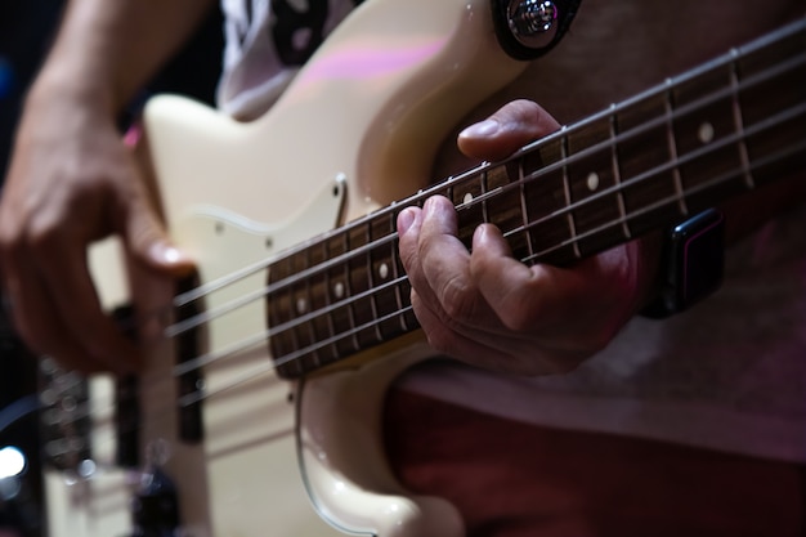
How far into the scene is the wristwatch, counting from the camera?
466 mm

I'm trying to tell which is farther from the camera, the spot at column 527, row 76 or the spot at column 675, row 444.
The spot at column 675, row 444

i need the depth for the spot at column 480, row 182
466 mm

